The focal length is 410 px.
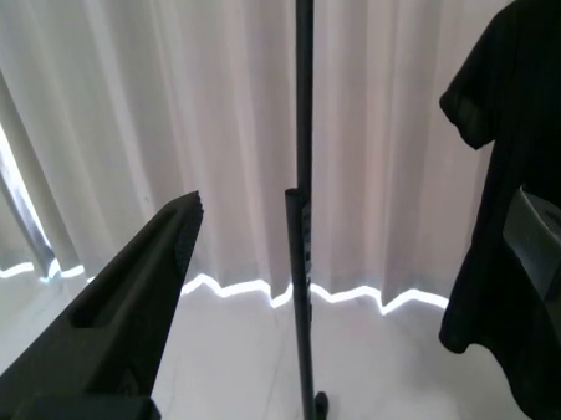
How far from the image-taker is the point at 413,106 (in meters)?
1.054

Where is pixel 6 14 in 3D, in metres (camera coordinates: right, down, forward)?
(-0.681, -0.492, 1.087)

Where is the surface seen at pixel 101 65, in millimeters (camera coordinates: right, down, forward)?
(-475, -388, 1137)

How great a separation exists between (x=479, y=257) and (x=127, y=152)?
1.062 m

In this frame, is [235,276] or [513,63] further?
[235,276]

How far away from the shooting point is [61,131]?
1.287 metres

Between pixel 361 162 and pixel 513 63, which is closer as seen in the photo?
pixel 513 63

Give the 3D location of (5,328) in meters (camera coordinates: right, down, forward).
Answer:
(-0.893, 0.391, 1.405)

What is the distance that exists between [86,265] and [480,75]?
1.517 m

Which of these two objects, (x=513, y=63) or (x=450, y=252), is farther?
(x=450, y=252)

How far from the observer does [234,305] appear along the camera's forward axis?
1.413 metres

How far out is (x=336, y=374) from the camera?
3.798ft

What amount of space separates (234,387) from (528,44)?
1.074 meters

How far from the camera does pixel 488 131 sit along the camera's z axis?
605 mm

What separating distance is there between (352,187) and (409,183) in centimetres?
17.6

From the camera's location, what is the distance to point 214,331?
1329 mm

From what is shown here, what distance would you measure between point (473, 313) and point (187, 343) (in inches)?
35.68

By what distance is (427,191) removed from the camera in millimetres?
1208

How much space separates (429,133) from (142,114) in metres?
0.829

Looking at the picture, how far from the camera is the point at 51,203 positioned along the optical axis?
147.1 cm

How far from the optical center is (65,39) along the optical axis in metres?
1.111
